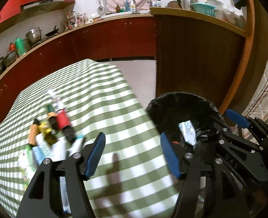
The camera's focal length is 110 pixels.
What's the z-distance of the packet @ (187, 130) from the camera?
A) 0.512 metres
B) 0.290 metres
B)
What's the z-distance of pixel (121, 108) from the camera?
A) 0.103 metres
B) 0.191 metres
B)
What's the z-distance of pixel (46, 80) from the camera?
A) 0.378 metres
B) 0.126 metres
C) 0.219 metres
A)
